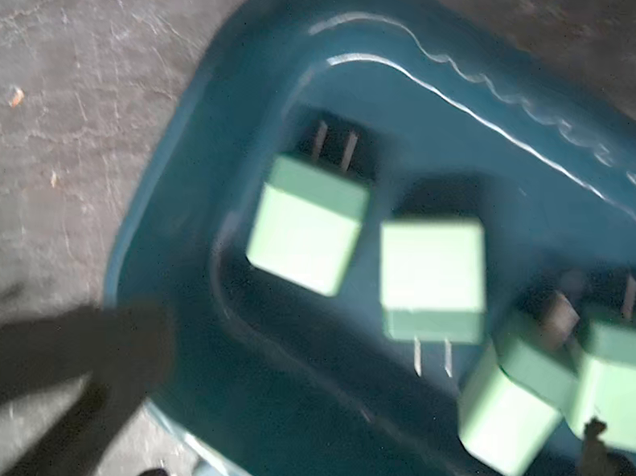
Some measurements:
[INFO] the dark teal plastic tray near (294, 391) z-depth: 24.5 centimetres
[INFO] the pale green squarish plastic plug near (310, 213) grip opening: 4.2 centimetres
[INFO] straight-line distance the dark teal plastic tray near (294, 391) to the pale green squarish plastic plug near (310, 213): 8.0 centimetres
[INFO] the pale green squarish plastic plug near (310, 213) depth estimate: 21.9 centimetres
